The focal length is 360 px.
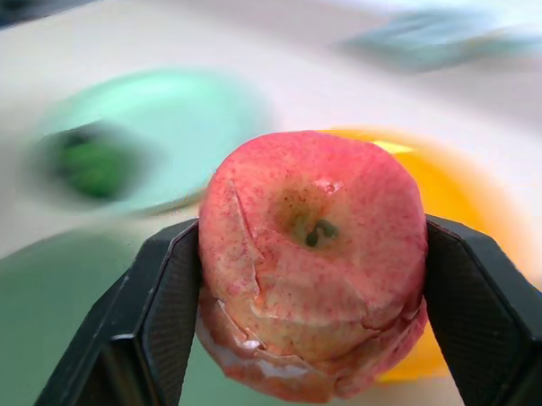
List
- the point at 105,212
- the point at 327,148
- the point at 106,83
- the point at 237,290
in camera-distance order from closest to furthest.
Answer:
1. the point at 237,290
2. the point at 327,148
3. the point at 105,212
4. the point at 106,83

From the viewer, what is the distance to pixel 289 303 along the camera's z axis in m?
0.07

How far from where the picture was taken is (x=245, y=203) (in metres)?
0.08

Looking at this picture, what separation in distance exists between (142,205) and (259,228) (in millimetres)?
205

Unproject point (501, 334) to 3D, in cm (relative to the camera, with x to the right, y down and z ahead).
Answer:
(4.0, 2.3, 6.1)

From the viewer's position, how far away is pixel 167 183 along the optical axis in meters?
0.28

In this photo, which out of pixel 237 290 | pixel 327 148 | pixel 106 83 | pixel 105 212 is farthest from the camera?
pixel 106 83

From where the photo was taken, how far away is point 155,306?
0.06 meters

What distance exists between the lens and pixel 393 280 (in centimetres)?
7.6

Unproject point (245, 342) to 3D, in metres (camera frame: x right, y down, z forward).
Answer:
(-0.006, 0.031, 0.077)

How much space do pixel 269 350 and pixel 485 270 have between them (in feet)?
0.15

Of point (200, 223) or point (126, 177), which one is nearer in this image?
point (200, 223)

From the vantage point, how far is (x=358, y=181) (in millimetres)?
91

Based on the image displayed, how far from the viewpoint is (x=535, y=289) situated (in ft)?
0.21

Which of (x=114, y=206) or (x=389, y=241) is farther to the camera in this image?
(x=114, y=206)

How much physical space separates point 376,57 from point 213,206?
0.40m

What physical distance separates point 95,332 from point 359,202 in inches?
2.47

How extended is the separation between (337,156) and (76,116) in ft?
1.09

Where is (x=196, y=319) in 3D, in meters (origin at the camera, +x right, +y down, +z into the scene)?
(-0.018, 0.028, 0.086)

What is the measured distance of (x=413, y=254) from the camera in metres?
0.08

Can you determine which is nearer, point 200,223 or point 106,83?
point 200,223

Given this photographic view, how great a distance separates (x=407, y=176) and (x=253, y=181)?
4.0cm

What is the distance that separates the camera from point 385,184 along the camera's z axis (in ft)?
0.29
